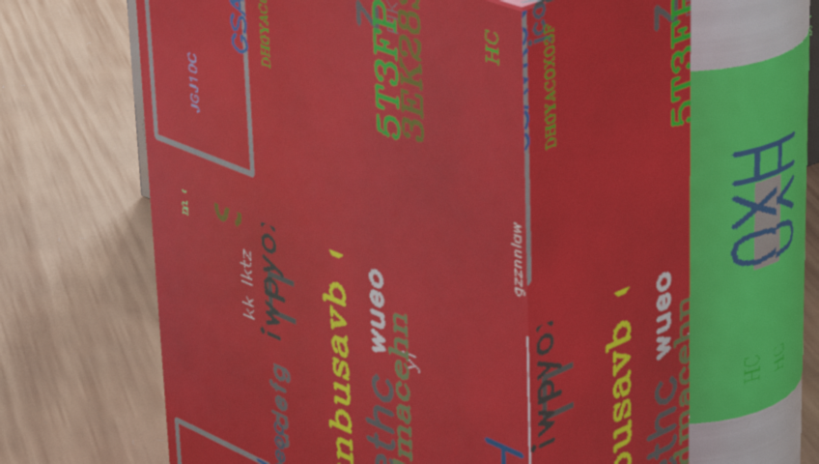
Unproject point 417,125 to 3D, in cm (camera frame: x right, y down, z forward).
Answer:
(0.2, -2.8, 77.0)

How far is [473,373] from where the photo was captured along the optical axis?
78.2 centimetres

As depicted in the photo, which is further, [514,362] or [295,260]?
[295,260]

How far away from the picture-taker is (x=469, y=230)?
76.6 cm

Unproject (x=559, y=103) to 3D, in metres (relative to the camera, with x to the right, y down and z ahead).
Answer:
(0.038, -0.032, 0.746)

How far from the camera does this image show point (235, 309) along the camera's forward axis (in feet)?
2.806

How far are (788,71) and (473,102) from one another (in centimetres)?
13.4

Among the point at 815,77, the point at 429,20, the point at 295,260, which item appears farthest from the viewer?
the point at 815,77

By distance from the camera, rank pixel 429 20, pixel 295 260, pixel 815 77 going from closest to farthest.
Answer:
pixel 429 20
pixel 295 260
pixel 815 77

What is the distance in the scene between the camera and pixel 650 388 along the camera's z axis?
0.802 meters

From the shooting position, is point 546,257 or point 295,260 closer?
point 546,257

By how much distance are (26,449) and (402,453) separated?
19.1cm

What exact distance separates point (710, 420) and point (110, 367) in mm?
237

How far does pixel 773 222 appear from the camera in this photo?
860mm

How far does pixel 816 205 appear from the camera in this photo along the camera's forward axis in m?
1.128

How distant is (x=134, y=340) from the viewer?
40.79 inches

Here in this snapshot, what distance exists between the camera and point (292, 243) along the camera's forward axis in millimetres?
825

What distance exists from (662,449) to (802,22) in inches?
5.18

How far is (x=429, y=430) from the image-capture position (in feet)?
2.637

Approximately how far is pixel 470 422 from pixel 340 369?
5.2 cm

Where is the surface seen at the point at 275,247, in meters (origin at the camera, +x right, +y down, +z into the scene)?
(-0.037, 0.004, 0.832)

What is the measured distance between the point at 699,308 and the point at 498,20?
0.159m

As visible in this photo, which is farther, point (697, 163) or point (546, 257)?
point (697, 163)
